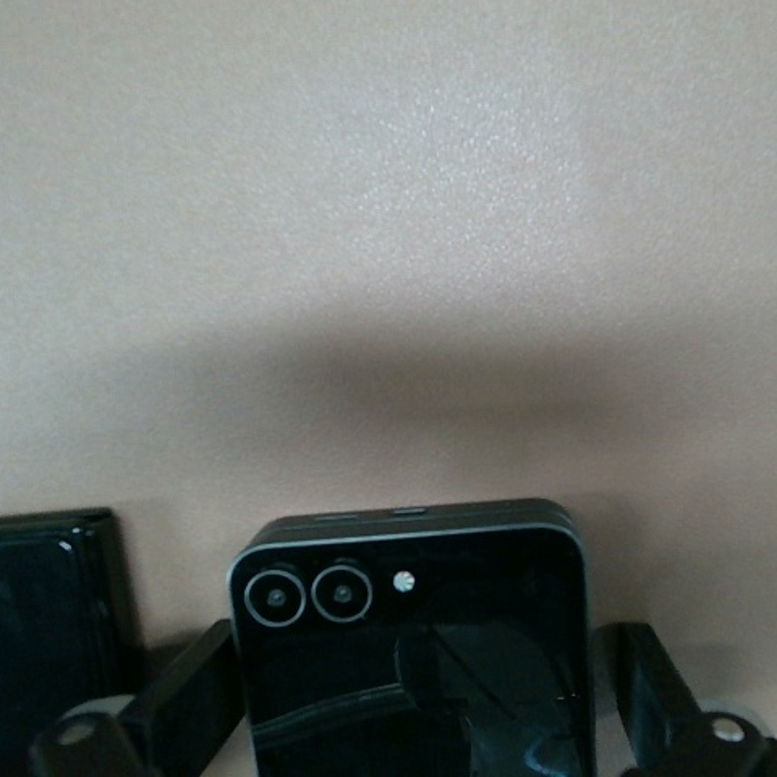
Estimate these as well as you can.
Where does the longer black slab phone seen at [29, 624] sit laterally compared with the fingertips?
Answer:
It's 80 millimetres left.
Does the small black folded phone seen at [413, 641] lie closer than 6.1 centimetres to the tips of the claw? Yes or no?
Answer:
yes
